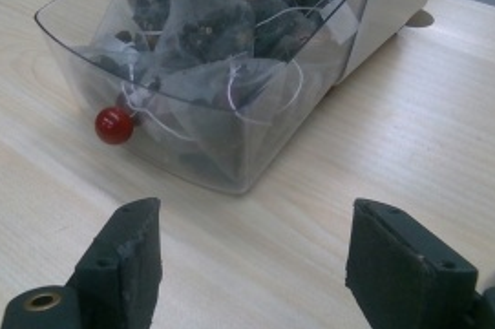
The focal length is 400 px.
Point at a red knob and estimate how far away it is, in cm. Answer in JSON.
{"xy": [112, 119], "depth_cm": 17.6}
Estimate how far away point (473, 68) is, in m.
0.297
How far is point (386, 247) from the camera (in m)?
0.083
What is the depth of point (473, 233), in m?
0.193
